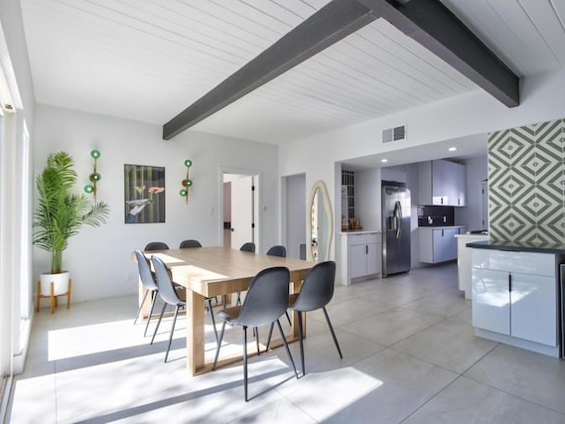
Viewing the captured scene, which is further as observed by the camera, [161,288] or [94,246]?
[94,246]

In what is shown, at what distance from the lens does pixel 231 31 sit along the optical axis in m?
2.52

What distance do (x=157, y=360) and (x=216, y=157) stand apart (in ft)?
12.5

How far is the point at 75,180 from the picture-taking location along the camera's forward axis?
430 centimetres

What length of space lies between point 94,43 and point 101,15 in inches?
17.8

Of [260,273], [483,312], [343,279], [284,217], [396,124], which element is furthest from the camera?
[284,217]

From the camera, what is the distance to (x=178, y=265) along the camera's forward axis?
2813mm

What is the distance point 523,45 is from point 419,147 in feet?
5.52

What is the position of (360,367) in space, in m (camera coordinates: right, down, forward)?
(0.60, 1.20, 2.47)

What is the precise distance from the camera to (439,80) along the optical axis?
340cm

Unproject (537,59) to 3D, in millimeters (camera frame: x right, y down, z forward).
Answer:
(2334, -1398, 2929)

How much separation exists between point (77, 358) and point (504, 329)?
12.2 ft

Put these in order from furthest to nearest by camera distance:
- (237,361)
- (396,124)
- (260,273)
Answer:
1. (396,124)
2. (237,361)
3. (260,273)

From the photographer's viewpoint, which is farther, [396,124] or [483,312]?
[396,124]

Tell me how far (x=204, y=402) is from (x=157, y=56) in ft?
9.34

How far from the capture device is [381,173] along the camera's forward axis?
246 inches

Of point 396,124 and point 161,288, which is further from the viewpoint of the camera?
point 396,124

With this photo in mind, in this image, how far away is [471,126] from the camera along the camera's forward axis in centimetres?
370

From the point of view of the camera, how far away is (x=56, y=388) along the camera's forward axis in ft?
7.17

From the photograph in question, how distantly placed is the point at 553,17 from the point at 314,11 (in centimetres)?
175

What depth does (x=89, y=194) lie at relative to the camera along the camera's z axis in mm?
4516

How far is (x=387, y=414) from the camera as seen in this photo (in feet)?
6.22

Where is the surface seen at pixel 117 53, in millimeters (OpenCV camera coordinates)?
(-1481, -1428, 2873)
